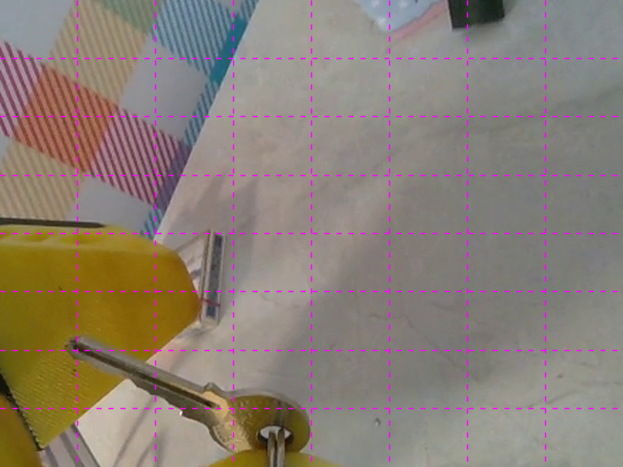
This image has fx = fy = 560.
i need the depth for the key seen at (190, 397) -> 8.9 centimeters
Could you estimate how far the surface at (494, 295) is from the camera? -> 28.4 centimeters
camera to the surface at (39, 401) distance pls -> 12.9 centimeters
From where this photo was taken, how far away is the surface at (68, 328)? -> 12.3 centimeters
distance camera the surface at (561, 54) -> 31.5 centimeters
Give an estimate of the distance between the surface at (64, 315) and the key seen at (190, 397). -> 5.0 centimeters
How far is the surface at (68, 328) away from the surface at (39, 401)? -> 2.3 centimeters
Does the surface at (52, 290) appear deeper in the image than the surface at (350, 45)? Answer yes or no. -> no
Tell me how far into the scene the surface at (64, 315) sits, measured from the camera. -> 12.2 centimeters
